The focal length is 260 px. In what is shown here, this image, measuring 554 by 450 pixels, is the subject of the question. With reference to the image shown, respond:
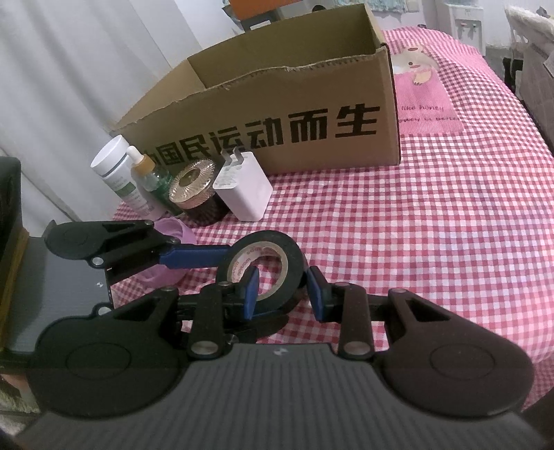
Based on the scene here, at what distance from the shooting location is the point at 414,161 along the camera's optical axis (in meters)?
0.208

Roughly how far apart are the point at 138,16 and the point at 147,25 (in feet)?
0.292

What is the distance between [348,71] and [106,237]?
0.192 m

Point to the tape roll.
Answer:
(262, 270)

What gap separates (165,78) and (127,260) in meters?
0.316

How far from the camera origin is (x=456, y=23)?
36.52 inches

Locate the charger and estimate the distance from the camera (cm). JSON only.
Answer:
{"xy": [246, 197], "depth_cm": 21.2}

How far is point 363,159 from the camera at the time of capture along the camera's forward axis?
216 millimetres

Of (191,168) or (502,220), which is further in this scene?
(191,168)

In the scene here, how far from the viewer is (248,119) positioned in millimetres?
205

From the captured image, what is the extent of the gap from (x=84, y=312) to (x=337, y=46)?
15.62 inches

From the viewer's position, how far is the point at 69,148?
833 mm

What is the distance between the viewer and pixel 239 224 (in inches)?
9.43

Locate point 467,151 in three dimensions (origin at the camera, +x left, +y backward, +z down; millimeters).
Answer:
(-174, -192, -57)

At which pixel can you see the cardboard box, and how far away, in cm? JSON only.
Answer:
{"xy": [277, 114], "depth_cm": 19.5}

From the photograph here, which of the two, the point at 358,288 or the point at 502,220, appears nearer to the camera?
the point at 358,288

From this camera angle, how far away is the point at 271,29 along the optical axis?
12.14 inches

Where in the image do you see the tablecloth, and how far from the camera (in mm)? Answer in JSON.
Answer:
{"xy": [432, 242], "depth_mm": 161}

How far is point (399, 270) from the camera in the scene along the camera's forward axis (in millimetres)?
160

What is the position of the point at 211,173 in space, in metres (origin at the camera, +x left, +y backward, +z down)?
(0.064, -0.231, -0.036)
